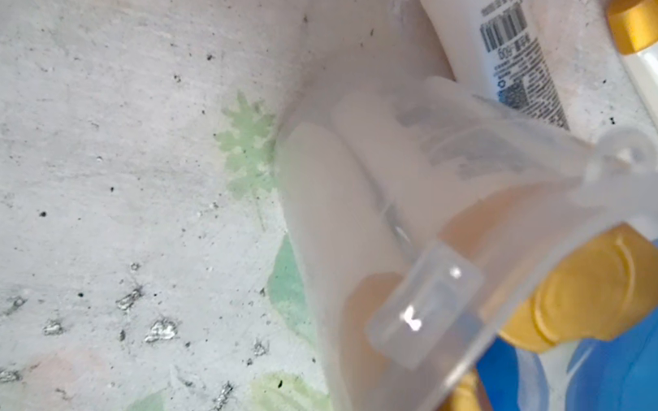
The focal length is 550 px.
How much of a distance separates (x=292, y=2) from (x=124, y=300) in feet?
0.36

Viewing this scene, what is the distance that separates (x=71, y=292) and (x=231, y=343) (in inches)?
2.20

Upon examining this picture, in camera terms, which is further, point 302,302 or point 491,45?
point 302,302

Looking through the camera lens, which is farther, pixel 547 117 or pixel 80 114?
pixel 547 117

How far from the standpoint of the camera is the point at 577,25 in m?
0.22

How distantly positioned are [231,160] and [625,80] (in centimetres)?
17.7

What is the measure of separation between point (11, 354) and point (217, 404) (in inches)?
2.72

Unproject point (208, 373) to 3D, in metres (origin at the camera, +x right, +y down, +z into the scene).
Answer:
(-0.043, 0.056, 0.211)

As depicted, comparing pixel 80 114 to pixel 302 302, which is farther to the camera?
pixel 302 302

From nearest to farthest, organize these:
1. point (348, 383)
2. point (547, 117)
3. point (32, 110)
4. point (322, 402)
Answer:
point (348, 383)
point (32, 110)
point (547, 117)
point (322, 402)

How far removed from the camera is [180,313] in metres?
0.20

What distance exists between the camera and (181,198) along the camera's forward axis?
0.19 metres

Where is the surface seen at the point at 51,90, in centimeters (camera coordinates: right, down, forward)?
(-8.1, -3.3, 17.0)

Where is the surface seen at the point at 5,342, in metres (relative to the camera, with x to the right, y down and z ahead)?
(-0.100, 0.039, 0.188)

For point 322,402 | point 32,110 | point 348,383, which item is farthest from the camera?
point 322,402

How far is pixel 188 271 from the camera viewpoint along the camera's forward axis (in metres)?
0.20

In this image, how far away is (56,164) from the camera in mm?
177

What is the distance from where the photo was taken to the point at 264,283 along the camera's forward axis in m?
0.21

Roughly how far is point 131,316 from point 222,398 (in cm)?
4.6

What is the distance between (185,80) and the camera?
180 millimetres

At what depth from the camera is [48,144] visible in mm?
174

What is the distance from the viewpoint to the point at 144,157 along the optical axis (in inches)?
7.20
